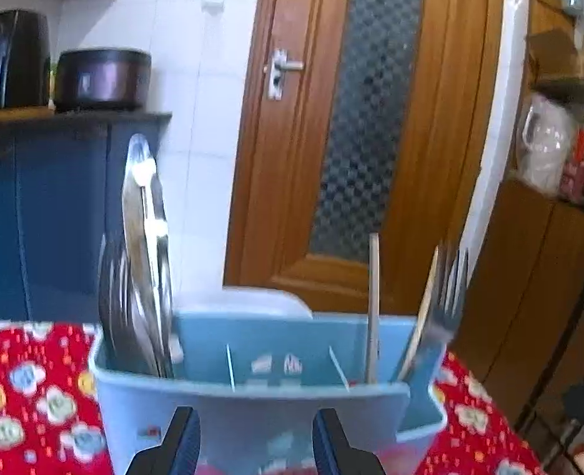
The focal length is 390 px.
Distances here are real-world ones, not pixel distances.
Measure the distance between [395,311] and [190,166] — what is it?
96.0 centimetres

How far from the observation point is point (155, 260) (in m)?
0.19

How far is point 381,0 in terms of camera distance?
1.17m

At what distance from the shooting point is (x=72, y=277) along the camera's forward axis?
33.85 inches

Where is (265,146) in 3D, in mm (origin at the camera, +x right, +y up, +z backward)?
(-86, 319, -1323)

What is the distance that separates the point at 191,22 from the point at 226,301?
1.25 m

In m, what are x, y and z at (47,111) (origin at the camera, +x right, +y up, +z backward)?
(-0.477, 0.282, -0.640)

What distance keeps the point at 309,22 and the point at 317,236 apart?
0.78 m

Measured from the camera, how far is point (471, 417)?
34.0cm

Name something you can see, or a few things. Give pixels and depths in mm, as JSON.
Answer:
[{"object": "light blue utensil caddy", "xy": [262, 428], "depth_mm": 152}, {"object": "red flowered cloth", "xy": [5, 428], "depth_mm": 225}, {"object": "black air fryer", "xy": [2, 59], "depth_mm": 642}, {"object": "fork", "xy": [449, 290], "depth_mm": 215}, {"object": "dark cooker pot", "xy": [102, 78], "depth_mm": 990}, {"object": "wooden door", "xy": [380, 97], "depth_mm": 1275}]

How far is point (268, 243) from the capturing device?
4.665 feet

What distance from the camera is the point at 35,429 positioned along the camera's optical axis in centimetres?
23.5

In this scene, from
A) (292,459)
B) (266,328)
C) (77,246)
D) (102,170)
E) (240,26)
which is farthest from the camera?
(240,26)

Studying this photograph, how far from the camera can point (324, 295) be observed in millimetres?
1469

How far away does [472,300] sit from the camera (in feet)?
4.13

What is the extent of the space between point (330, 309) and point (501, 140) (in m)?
0.94

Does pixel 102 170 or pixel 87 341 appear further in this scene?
pixel 102 170

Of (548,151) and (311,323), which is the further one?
(548,151)
